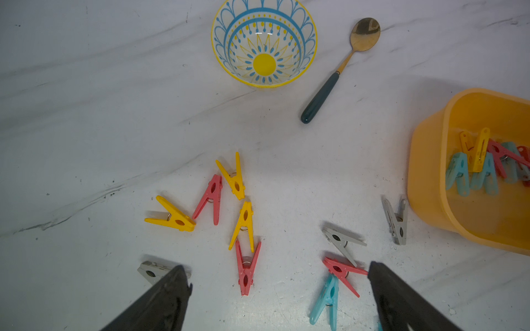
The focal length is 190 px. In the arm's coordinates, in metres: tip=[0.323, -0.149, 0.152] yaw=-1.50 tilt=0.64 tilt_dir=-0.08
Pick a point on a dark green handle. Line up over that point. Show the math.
Dark green handle: pixel (313, 106)
Where the gripper would land: (259, 228)
Gap right in the picture ≈ 0.070 m
Gap up in the picture ≈ 0.148 m
Picture right, in the arm's axes = (cos(yaw), sin(yaw)) = (cos(-1.50), sin(-1.50)) = (0.071, -0.997)
Picture up, in the arm's axes = (-sin(yaw), cos(yaw)) = (0.997, 0.071)
Move = gap right · picture right + gap up · picture up = 0.070 · (0.071, -0.997) + 0.148 · (0.997, 0.071) = (0.153, -0.059) m
Goal = tip + move = (0.323, -0.149) + (0.153, -0.059) = (0.476, -0.208) m
Distance to move = √(0.153² + (-0.059)²) = 0.164 m
Lined up to begin with (within 0.02 m)? 0.164 ≥ 0.02, so no
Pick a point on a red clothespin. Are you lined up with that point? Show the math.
Red clothespin: pixel (339, 269)
Where the gripper would land: (259, 228)
Gap right in the picture ≈ 0.097 m
Gap up in the picture ≈ -0.045 m
Picture right, in the arm's axes = (cos(yaw), sin(yaw)) = (cos(-1.50), sin(-1.50)) = (0.071, -0.997)
Picture up, in the arm's axes = (-sin(yaw), cos(yaw)) = (0.997, 0.071)
Move = gap right · picture right + gap up · picture up = 0.097 · (0.071, -0.997) + (-0.045) · (0.997, 0.071) = (-0.038, -0.100) m
Goal = tip + move = (0.323, -0.149) + (-0.038, -0.100) = (0.285, -0.249) m
Distance to move = √((-0.038)² + (-0.100)²) = 0.107 m
Lined up (within 0.02 m)? 0.107 ≥ 0.02, so no
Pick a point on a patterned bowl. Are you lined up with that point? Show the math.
Patterned bowl: pixel (264, 32)
Where the gripper would land: (259, 228)
Gap right in the picture ≈ 0.002 m
Gap up in the picture ≈ 0.242 m
Picture right, in the arm's axes = (cos(yaw), sin(yaw)) = (cos(-1.50), sin(-1.50)) = (0.071, -0.997)
Picture up, in the arm's axes = (-sin(yaw), cos(yaw)) = (0.997, 0.071)
Move = gap right · picture right + gap up · picture up = 0.002 · (0.071, -0.997) + 0.242 · (0.997, 0.071) = (0.241, 0.015) m
Goal = tip + move = (0.323, -0.149) + (0.241, 0.015) = (0.564, -0.134) m
Distance to move = √(0.241² + 0.015²) = 0.241 m
Lined up (within 0.02 m)? 0.241 ≥ 0.02, so no
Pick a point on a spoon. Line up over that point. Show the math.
Spoon: pixel (363, 38)
Where the gripper would land: (259, 228)
Gap right in the picture ≈ 0.147 m
Gap up in the picture ≈ 0.250 m
Picture right, in the arm's axes = (cos(yaw), sin(yaw)) = (cos(-1.50), sin(-1.50)) = (0.071, -0.997)
Picture up, in the arm's axes = (-sin(yaw), cos(yaw)) = (0.997, 0.071)
Move = gap right · picture right + gap up · picture up = 0.147 · (0.071, -0.997) + 0.250 · (0.997, 0.071) = (0.260, -0.129) m
Goal = tip + move = (0.323, -0.149) + (0.260, -0.129) = (0.583, -0.278) m
Distance to move = √(0.260² + (-0.129)²) = 0.290 m
Lined up to begin with (within 0.02 m)? 0.290 ≥ 0.02, so no
